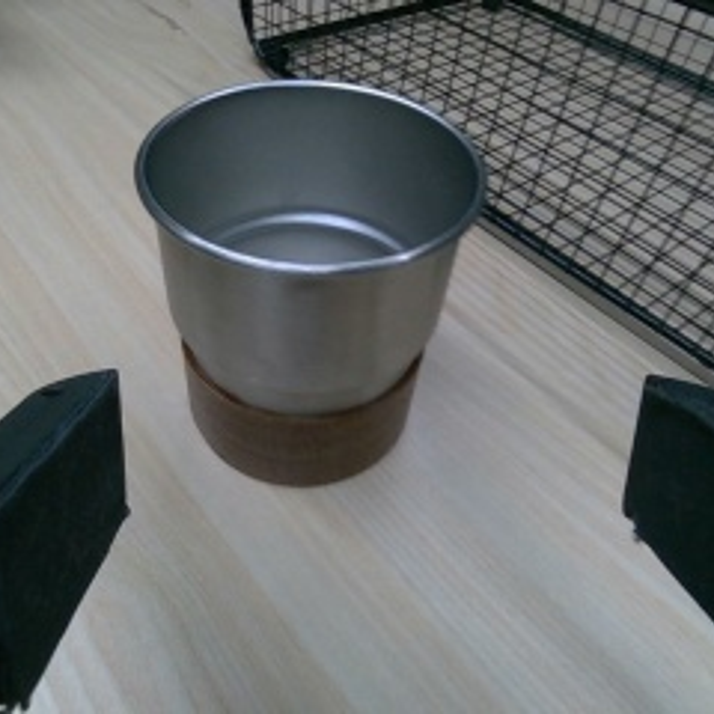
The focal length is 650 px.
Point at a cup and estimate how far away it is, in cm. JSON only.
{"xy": [307, 313], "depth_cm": 12.8}
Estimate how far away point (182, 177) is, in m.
0.165
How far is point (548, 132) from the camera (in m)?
0.325
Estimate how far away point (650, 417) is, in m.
0.091
